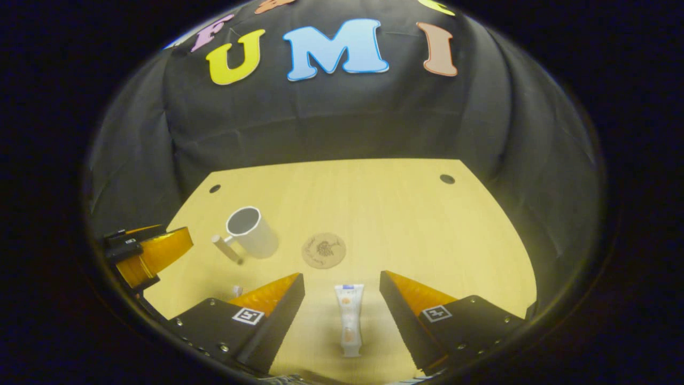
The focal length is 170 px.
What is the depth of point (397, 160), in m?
0.635
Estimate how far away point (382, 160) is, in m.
0.636
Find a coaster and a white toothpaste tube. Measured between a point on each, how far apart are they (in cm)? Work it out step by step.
Coaster: pixel (324, 249), depth ≈ 34.0 cm
White toothpaste tube: pixel (349, 318), depth ≈ 21.8 cm
Gap in the image plane ≈ 11.8 cm
Depth gap = 34.0 − 21.8 = 12.2 cm
Straight-line distance = √(gap in the image plane² + depth gap²) = √(11.8² + 12.2²) = 17.0 cm
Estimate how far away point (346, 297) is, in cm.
25.0
